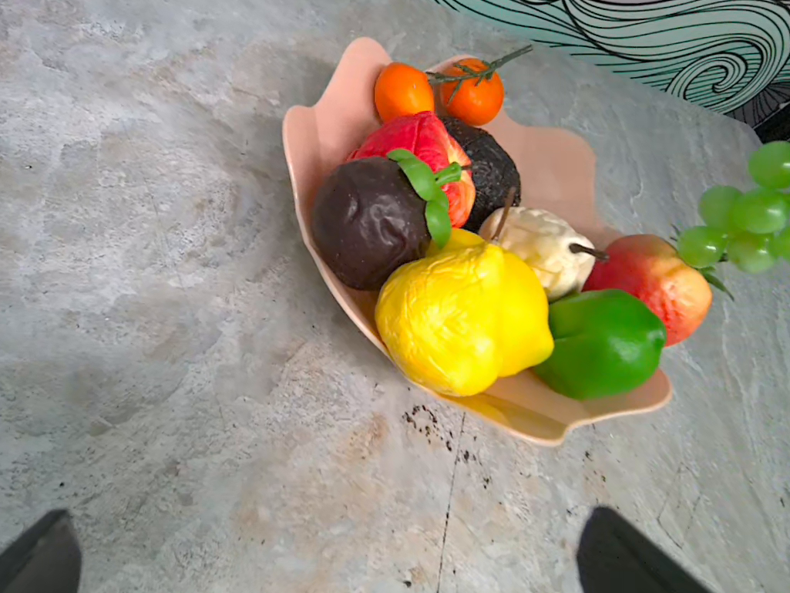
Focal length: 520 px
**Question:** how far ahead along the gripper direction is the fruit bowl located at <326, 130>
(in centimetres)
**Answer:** 24.0 cm

